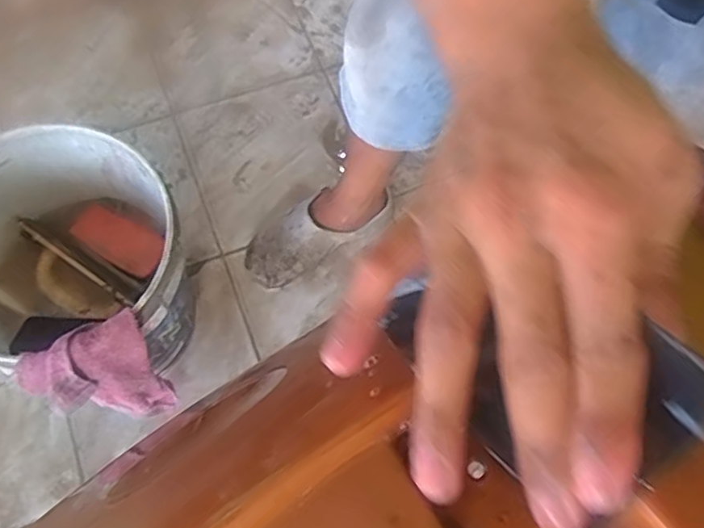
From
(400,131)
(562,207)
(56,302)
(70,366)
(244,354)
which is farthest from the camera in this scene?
(244,354)

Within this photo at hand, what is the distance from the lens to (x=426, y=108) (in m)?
0.783

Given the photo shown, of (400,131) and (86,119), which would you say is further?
(86,119)

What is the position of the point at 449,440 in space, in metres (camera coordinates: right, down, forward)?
(0.030, 0.055, 0.203)

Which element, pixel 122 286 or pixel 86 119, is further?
pixel 86 119

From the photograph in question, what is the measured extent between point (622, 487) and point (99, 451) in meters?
0.978

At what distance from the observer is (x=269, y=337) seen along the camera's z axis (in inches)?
42.20

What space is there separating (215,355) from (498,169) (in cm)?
89.9

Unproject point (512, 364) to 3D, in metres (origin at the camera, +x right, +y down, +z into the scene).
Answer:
(0.049, 0.031, 0.199)

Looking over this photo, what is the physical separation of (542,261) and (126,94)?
118.5 centimetres

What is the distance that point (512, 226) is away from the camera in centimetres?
20.2

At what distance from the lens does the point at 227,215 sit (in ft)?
3.738

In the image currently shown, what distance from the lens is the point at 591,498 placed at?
18.4 centimetres

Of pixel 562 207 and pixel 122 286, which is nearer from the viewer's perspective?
pixel 562 207

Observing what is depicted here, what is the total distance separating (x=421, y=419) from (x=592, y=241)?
7.6cm

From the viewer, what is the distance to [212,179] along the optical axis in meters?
1.163

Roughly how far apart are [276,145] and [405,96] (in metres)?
0.486

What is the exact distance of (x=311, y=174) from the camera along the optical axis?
3.863 ft

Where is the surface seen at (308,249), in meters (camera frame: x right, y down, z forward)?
(-0.071, -0.023, 1.056)

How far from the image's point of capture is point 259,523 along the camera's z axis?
0.218 m

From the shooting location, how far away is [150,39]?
129.0 centimetres

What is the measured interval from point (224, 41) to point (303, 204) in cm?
45.2

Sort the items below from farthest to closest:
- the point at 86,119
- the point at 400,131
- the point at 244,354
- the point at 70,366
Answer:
the point at 86,119, the point at 244,354, the point at 400,131, the point at 70,366
